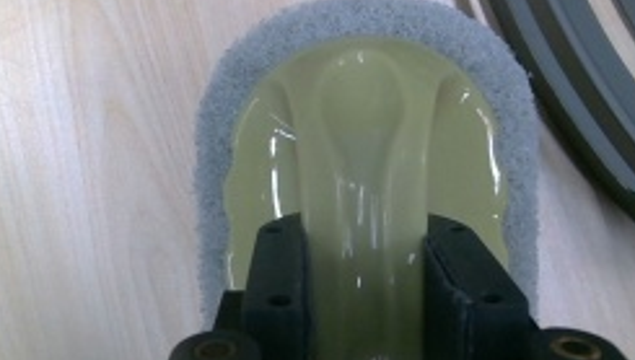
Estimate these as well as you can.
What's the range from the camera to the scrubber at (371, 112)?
About 9.4cm
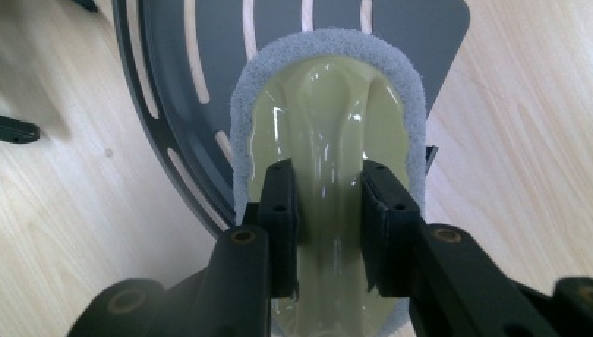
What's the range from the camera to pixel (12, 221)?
About 23.7cm
